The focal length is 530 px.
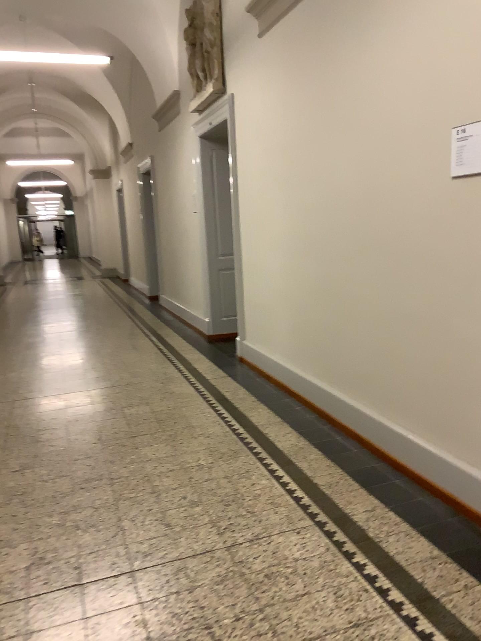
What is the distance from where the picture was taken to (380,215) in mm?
2885

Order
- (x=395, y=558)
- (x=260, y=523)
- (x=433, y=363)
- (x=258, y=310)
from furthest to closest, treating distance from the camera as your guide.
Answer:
1. (x=258, y=310)
2. (x=433, y=363)
3. (x=260, y=523)
4. (x=395, y=558)

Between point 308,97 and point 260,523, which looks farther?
point 308,97

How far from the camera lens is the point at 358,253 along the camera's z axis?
3.13 metres

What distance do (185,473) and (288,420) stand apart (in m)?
0.97

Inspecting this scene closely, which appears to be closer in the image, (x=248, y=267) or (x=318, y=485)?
(x=318, y=485)

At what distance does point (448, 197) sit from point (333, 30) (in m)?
1.44

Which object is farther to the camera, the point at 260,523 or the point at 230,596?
the point at 260,523

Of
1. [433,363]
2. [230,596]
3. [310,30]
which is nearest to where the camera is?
[230,596]

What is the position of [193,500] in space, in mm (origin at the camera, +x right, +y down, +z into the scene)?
(-232, 936, 2654)

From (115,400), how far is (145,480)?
1.47 metres

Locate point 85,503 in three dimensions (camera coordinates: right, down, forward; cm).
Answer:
(-78, 96, 268)

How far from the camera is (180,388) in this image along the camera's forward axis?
14.9 feet

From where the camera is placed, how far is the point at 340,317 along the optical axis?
3402 millimetres

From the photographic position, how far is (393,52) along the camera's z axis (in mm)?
2637

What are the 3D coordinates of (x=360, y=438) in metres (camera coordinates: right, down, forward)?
(0.74, 0.77, 3.26)

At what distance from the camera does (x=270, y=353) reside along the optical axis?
14.9 feet

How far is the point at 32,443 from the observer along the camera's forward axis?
3.48 m

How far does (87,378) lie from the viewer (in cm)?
488

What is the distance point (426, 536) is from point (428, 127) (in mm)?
1817

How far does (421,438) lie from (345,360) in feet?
2.60

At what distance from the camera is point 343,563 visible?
212 cm

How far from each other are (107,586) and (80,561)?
225 mm
